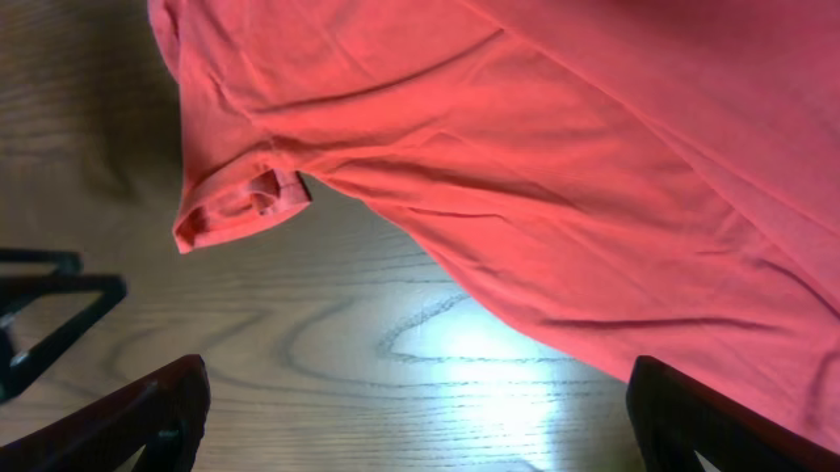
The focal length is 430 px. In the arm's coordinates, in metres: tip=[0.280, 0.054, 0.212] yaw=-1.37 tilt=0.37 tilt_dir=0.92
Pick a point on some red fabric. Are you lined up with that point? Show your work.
Red fabric: pixel (591, 142)
Spot straight below the gripper: (493, 236)
Offset right in the picture ≈ 0.063 m
Offset up in the picture ≈ 0.067 m
Picture right, in the arm's axes = (cos(yaw), sin(yaw)) = (cos(-1.37), sin(-1.37)) = (0.199, -0.980)
Picture up, in the arm's axes = (-sin(yaw), cos(yaw)) = (0.980, 0.199)
Move = offset right × picture right + offset up × picture up = 0.063 × (0.199, -0.980) + 0.067 × (0.980, 0.199) = (0.078, -0.048) m
Target = tip + move = (0.280, 0.054) + (0.078, -0.048) = (0.358, 0.006) m
Length of the move = √(0.078² + (-0.048)²) = 0.092 m
Lined up (within 0.02 m)? 0.092 ≥ 0.02, so no
